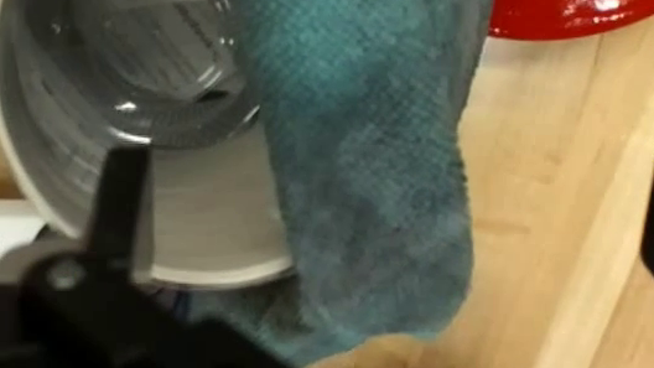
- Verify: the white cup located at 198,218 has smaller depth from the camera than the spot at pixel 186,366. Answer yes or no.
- No
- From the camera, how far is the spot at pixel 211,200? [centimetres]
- About 22.5 centimetres
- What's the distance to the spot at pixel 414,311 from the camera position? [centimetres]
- About 20.4 centimetres
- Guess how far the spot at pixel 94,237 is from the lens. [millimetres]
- About 124 millimetres
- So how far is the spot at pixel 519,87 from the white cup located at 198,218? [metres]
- About 0.176 metres
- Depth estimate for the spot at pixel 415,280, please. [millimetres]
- About 196 millimetres
